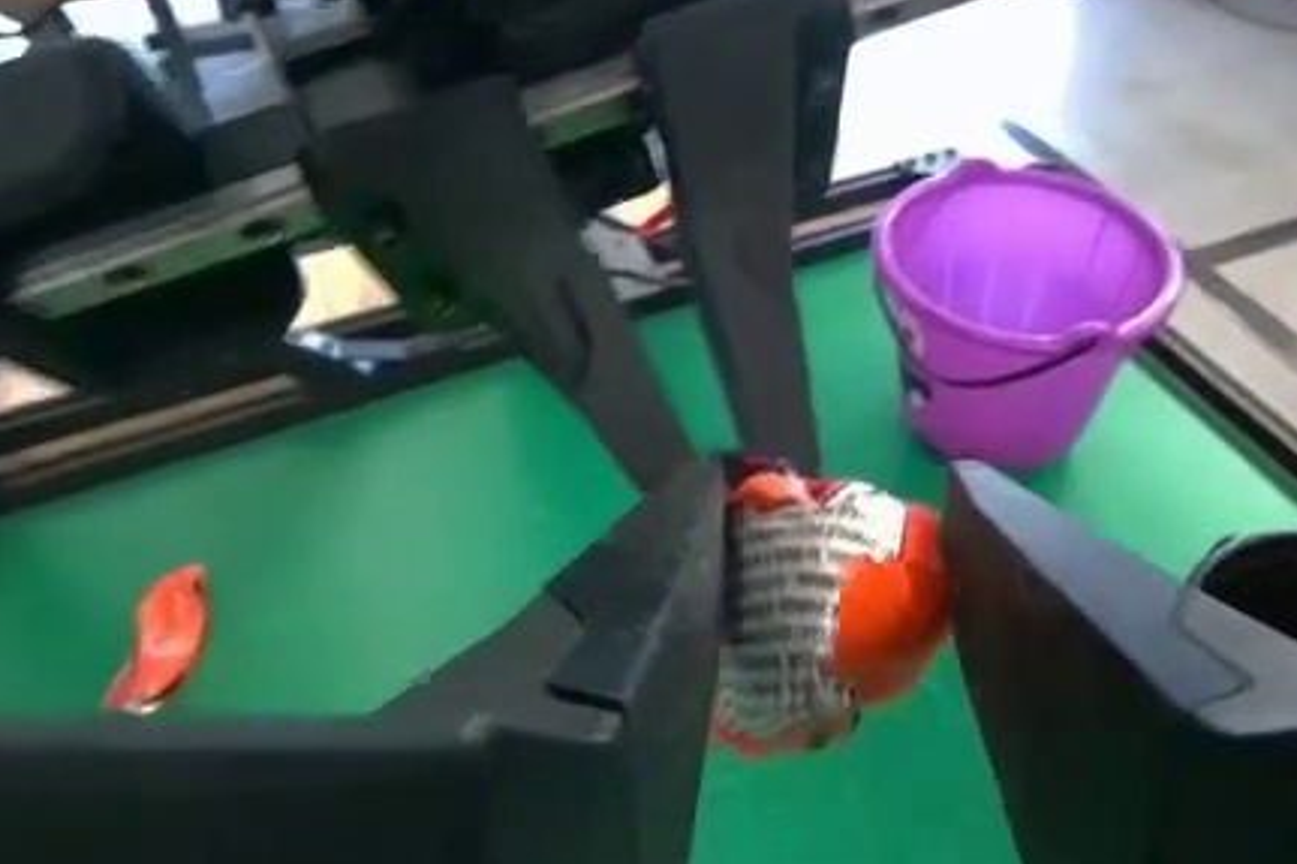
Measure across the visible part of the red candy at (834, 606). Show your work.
Actual size ≈ 2.8 cm
Opposite edges: (827, 746), (842, 481)
Apparent size = sqrt((842 - 827)^2 + (746 - 481)^2) = 265 px
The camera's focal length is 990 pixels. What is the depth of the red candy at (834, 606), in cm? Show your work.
Depth = focal length * actual size / apparent size = 990 * 2.8 / 265 = 10.5 cm
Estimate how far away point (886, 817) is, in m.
0.44
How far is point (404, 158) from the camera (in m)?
0.13
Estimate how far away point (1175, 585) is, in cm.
7.7
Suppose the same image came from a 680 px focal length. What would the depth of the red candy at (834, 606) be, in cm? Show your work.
Depth = focal length * actual size / apparent size = 680 * 2.8 / 265 = 7.2 cm
